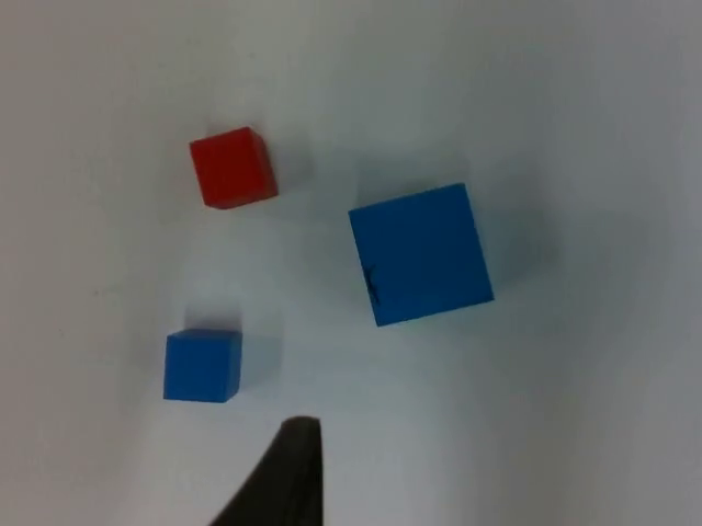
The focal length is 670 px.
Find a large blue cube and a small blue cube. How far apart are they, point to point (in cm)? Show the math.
Large blue cube: pixel (419, 253), depth ≈ 26.8 cm
Small blue cube: pixel (202, 365), depth ≈ 29.6 cm
Gap across the image ≈ 10.5 cm
Depth gap = 29.6 - 26.8 = 2.8 cm
Total distance = √(gap across the image² + depth gap²) = √(10.5² + 2.8²) = 10.9 cm
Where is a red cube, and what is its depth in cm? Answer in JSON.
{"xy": [233, 167], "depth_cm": 29.8}
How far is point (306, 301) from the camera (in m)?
0.321
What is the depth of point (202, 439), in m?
0.323
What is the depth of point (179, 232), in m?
0.328
